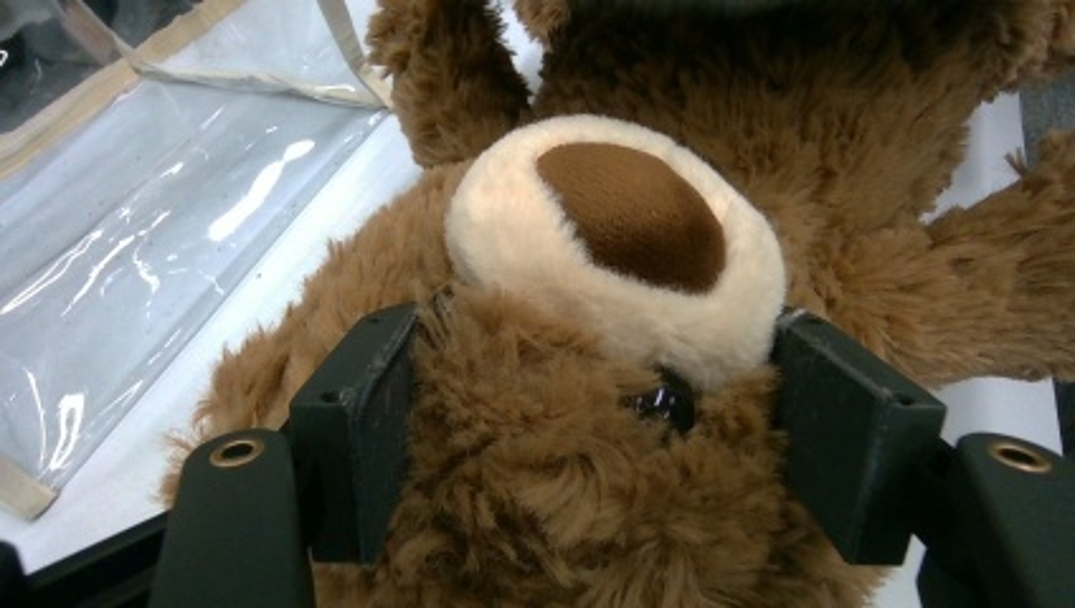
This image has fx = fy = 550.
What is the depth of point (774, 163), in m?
0.132
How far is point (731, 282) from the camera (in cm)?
8.8
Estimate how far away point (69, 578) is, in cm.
5.4
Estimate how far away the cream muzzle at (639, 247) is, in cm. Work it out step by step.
Physical span ≈ 5.8 cm
Edges: (475, 162), (774, 317)
Span in pixels = √((774 − 475)² + (317 − 162)²) = 337 px
Distance = focal length × physical span / span in pixels = 550 × 5.8 / 337 = 9.5 cm
